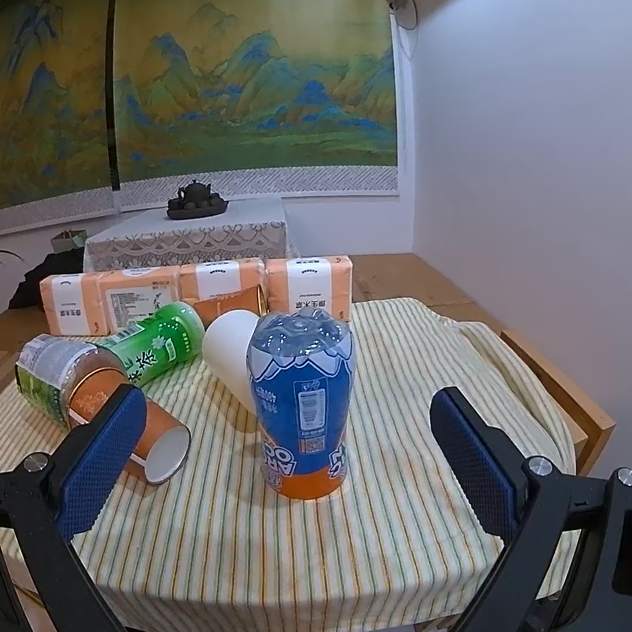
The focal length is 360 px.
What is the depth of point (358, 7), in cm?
141.1
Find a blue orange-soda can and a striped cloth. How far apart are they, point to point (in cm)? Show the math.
Blue orange-soda can: pixel (299, 356), depth ≈ 18.2 cm
Striped cloth: pixel (206, 552), depth ≈ 17.7 cm
Difference in the image plane ≈ 14.6 cm
Depth difference = 18.2 - 17.7 = 0.5 cm
Total distance = sqrt(difference in the image plane^2 + depth difference^2) = sqrt(14.6^2 + 0.5^2) = 14.6 cm
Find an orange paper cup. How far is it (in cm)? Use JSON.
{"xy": [161, 450], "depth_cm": 22.3}
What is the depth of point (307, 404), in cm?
18.8
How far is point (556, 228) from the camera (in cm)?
76.1
